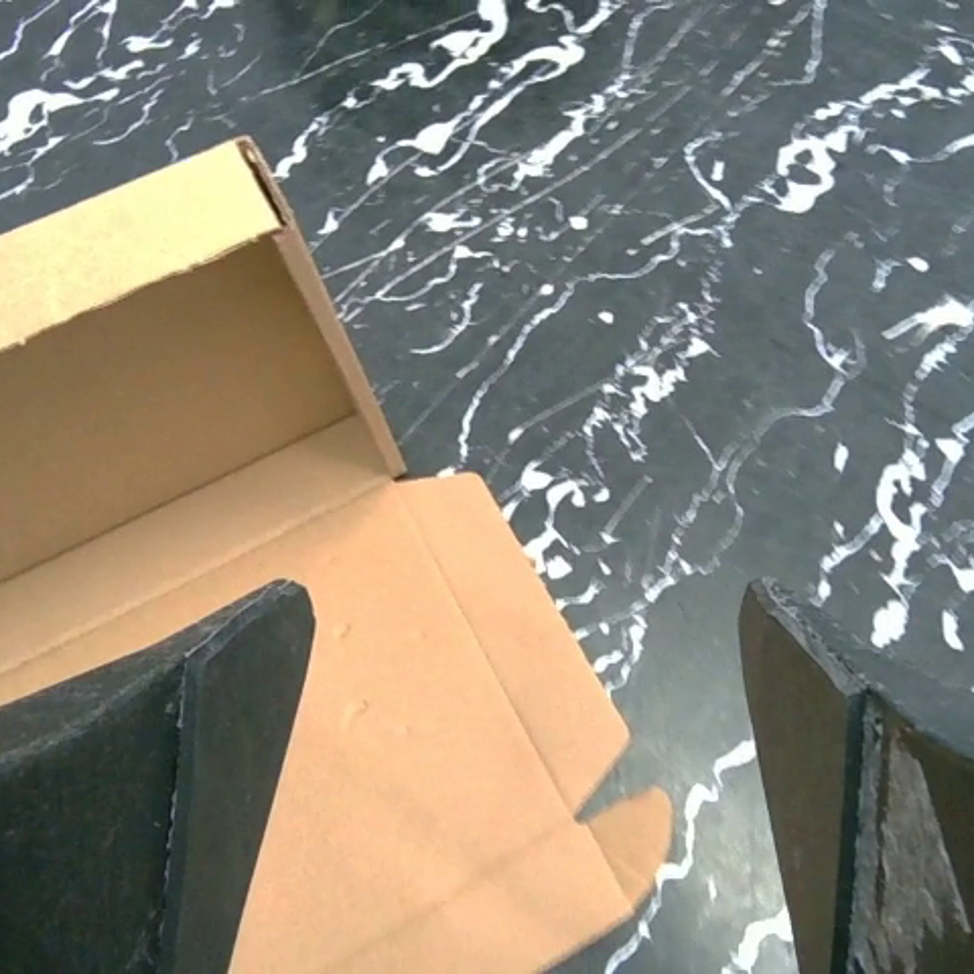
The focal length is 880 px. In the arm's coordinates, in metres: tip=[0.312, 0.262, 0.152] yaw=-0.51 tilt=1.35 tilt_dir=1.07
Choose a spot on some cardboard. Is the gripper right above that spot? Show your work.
Cardboard: pixel (47, 445)
Going straight down, the gripper lands at: (561, 757)
Gap right in the picture: about -0.139 m
Gap up in the picture: about 0.073 m
Picture right, in the arm's axes = (cos(yaw), sin(yaw)) = (cos(-0.51), sin(-0.51)) = (0.873, -0.488)
Picture up, in the arm's axes = (-sin(yaw), cos(yaw)) = (0.488, 0.873)
Move = gap right * picture right + gap up * picture up = -0.139 * (0.873, -0.488) + 0.073 * (0.488, 0.873) = (-0.086, 0.132) m
Goal = tip + move = (0.312, 0.262) + (-0.086, 0.132) = (0.226, 0.394) m
Distance to move = sqrt((-0.086)^2 + 0.132^2) = 0.158 m
Lined up (within 0.02 m)? 0.158 >= 0.02, so no
